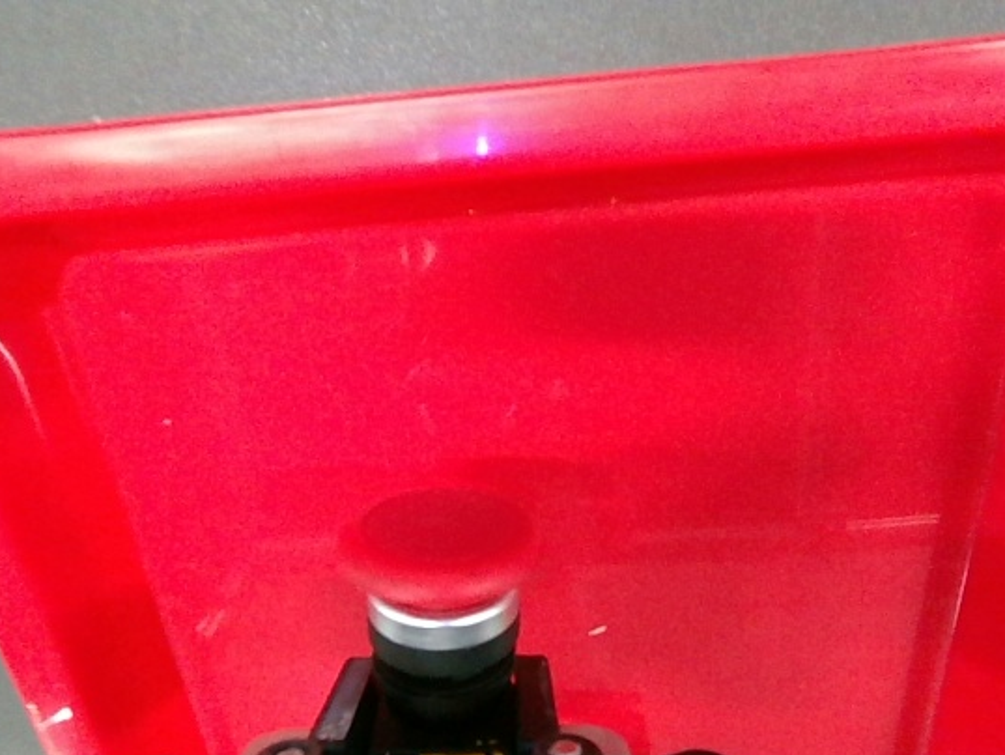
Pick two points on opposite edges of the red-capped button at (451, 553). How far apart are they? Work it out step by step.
Physical size ≈ 3.6 cm
Opposite edges: (342, 553), (531, 553)
Size in the image = 531 - 342 = 189 px
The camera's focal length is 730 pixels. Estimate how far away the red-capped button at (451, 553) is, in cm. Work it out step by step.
Distance = focal length · physical size / size in the image = 730 · 3.6 / 189 = 13.9 cm
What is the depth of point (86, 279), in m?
0.161
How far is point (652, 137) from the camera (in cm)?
13.3
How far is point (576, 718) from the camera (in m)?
0.213
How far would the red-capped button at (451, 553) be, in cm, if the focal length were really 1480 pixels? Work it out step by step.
Distance = focal length · physical size / size in the image = 1480 · 3.6 / 189 = 28.2 cm
